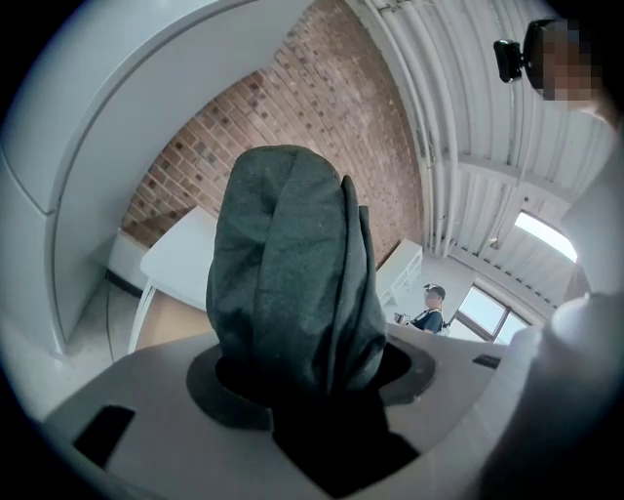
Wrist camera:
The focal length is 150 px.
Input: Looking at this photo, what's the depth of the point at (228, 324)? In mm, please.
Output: 65 mm.
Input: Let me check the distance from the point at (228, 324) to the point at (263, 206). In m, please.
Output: 0.066 m.
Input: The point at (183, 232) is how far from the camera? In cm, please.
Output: 38.5 cm.
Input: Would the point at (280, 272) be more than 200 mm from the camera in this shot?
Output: Nope.
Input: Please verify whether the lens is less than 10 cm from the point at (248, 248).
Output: Yep.
